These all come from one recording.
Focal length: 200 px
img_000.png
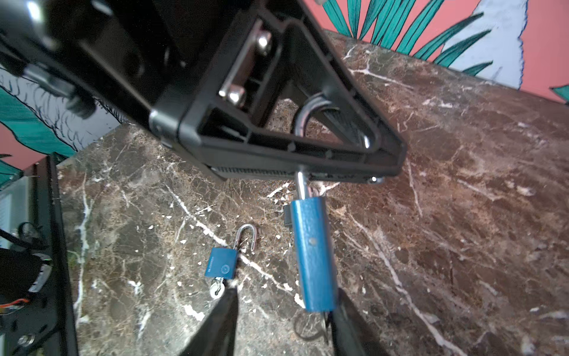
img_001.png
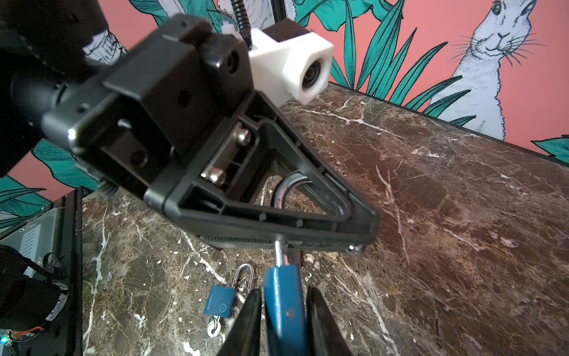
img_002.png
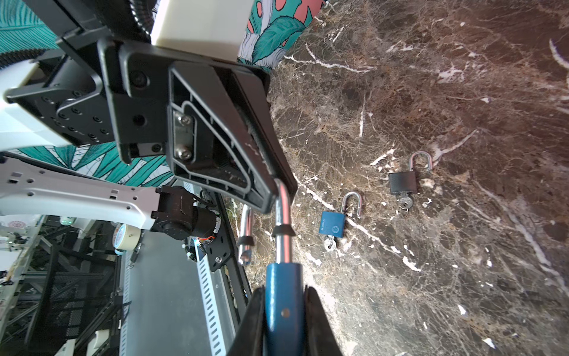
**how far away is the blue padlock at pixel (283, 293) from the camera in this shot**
Estimated at 7.1 centimetres.

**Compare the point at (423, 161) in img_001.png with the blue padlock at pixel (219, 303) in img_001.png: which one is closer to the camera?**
The blue padlock at pixel (219, 303) in img_001.png.

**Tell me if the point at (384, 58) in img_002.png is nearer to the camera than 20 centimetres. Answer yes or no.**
no

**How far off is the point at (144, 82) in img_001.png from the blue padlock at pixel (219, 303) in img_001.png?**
My estimate is 28.6 centimetres.

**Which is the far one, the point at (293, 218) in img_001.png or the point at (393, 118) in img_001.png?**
The point at (393, 118) in img_001.png lies farther out.

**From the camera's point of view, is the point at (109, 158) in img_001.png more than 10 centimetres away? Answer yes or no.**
no

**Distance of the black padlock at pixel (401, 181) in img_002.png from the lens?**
27.4 centimetres, roughly.

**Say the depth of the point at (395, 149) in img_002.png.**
The point at (395, 149) in img_002.png sits about 30.5 centimetres away.

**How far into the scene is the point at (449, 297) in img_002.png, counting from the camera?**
Depth: 21.9 centimetres.

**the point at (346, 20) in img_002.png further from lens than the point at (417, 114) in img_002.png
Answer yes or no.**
yes

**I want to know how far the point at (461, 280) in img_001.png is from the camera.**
I'd estimate 24.6 centimetres.

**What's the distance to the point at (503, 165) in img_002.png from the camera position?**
The point at (503, 165) in img_002.png sits about 22.8 centimetres away.

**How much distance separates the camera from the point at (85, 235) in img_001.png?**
Looks like 43.0 centimetres.

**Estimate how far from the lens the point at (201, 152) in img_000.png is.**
The depth is 6.1 centimetres.

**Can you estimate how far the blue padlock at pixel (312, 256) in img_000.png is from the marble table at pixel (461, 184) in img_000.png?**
Just about 29.7 centimetres.

